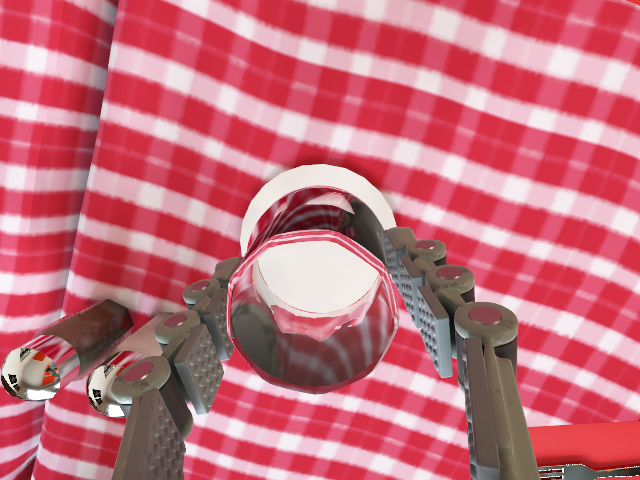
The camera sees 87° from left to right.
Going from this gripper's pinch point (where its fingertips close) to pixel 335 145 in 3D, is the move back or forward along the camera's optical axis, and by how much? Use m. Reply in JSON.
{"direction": "forward", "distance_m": 0.061}

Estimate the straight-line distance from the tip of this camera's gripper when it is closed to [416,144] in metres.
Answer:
0.115

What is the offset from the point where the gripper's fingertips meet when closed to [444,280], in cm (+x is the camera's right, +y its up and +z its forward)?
(4.1, 0.5, -4.3)

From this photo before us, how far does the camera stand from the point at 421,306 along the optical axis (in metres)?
0.103

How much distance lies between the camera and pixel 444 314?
9.2 cm

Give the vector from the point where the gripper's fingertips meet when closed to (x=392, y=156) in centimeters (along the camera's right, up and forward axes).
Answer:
(4.7, 7.0, 6.1)

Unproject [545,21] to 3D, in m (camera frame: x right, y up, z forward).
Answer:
(0.129, 0.125, 0.192)

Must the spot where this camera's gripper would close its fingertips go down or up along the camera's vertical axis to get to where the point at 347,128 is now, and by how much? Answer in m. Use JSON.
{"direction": "up", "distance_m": 0.087}

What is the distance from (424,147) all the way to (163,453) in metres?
0.197

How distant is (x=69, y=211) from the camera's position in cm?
24.3

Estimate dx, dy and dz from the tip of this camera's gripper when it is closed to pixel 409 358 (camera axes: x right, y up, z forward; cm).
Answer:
(6.5, -6.6, 8.9)

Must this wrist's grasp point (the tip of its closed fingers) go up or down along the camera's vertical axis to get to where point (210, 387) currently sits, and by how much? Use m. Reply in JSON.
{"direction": "down", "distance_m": 0.030}

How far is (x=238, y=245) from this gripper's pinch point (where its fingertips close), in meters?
0.094

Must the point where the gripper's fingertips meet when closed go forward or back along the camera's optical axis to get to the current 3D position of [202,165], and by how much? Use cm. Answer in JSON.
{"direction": "forward", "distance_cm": 6.6}

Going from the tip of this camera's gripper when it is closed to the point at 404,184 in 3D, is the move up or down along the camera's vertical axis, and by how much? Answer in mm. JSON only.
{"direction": "up", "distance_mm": 53}

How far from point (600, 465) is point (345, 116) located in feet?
1.033

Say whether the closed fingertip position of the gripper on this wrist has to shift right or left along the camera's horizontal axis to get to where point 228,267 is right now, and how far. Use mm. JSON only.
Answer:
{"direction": "left", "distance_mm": 40}

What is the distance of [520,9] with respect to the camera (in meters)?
0.191

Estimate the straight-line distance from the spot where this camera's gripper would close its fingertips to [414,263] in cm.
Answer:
4.6

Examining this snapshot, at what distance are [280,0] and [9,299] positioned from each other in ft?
0.887
